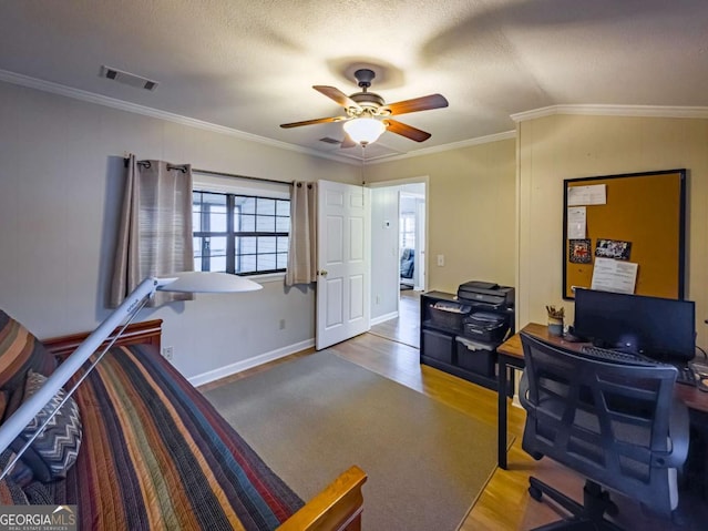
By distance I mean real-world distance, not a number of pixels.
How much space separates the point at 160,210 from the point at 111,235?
1.31 ft

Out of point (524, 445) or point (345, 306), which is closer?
point (524, 445)

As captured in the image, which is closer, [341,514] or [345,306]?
[341,514]

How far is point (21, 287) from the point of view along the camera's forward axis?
7.41ft

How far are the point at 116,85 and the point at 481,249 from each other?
3.39 m

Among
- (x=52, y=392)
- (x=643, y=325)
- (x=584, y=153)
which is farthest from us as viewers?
(x=584, y=153)

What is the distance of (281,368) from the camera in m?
3.46

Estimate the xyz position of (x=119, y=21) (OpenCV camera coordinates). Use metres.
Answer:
(-1.10, -1.14, 1.56)

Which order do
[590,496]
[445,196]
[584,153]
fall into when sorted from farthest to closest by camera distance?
[445,196], [584,153], [590,496]

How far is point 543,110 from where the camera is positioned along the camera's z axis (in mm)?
2530

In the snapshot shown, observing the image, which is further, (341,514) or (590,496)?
(590,496)

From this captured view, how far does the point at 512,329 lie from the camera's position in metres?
3.05

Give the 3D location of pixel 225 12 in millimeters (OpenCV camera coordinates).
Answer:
(-572, -1124, 1486)

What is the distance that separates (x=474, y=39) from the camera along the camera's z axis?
5.39ft

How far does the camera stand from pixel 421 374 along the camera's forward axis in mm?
3390

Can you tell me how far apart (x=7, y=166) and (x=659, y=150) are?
166 inches

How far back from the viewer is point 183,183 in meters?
2.89

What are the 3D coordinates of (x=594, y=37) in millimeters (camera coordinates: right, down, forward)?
(1072, -1019, 1494)

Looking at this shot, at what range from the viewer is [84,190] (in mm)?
2470

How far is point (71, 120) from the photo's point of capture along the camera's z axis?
2394 mm

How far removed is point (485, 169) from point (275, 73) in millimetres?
2306

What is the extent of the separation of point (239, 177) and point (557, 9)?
2812 millimetres

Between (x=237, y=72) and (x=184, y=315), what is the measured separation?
2080 mm
